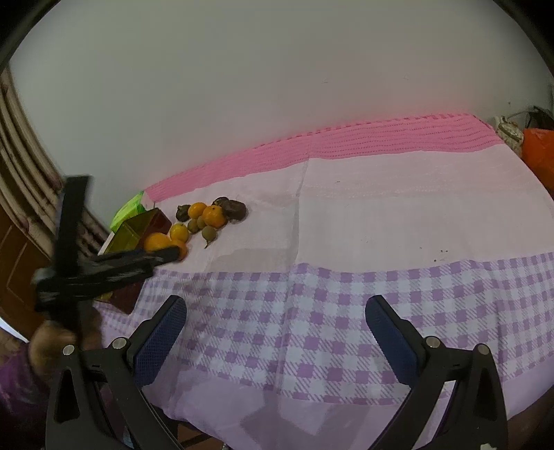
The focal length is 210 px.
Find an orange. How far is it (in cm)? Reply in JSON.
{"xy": [212, 216], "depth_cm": 35.2}
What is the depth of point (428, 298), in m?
0.17
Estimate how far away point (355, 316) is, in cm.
19.2
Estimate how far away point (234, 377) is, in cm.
18.6
